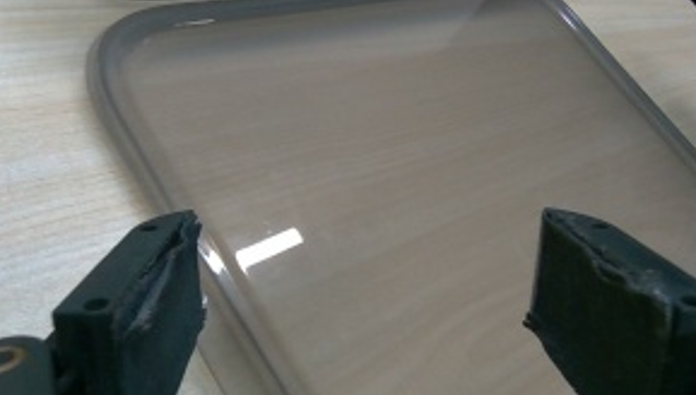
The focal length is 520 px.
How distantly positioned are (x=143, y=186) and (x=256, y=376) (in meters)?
0.062

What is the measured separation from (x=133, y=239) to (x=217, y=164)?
0.277ft

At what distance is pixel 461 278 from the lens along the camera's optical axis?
0.626ft

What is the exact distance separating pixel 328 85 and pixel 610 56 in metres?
0.239

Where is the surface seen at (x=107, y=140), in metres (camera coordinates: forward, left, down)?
(0.149, 0.071, -0.017)

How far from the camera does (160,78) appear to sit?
0.171 metres

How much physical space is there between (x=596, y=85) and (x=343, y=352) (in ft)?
0.910

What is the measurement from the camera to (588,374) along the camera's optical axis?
8.3cm

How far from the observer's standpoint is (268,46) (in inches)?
8.14

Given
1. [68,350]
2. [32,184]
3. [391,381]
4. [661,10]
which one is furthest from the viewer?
[661,10]

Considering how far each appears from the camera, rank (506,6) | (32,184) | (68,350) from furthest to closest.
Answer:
(506,6) → (32,184) → (68,350)

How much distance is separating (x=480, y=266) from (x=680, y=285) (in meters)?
0.129

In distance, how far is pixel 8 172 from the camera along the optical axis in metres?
0.130

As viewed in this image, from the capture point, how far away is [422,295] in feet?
0.582

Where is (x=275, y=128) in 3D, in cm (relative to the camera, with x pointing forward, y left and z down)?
(18.5, 2.6, -2.4)

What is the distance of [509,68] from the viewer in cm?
29.9

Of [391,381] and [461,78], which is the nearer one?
[391,381]

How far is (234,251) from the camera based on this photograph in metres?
0.151

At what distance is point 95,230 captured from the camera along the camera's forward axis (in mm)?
134

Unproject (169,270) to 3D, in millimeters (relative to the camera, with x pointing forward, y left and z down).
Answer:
(80, 28, 11)

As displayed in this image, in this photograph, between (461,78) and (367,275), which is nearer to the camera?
(367,275)

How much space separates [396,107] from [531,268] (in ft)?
0.286

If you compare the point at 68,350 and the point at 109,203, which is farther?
the point at 109,203
